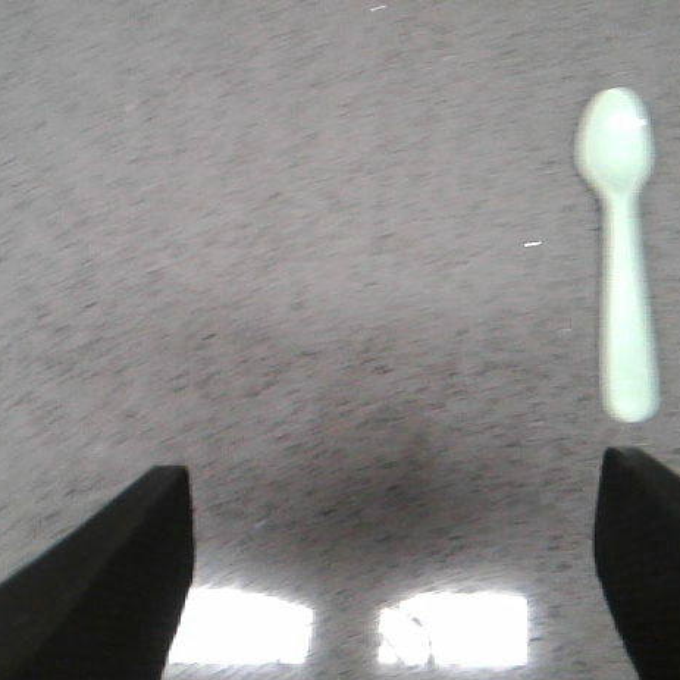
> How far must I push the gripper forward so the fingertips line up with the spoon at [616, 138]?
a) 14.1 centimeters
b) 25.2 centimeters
b
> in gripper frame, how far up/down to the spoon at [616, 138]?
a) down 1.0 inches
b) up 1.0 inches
b
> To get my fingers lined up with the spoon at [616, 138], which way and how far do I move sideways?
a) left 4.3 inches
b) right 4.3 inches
b
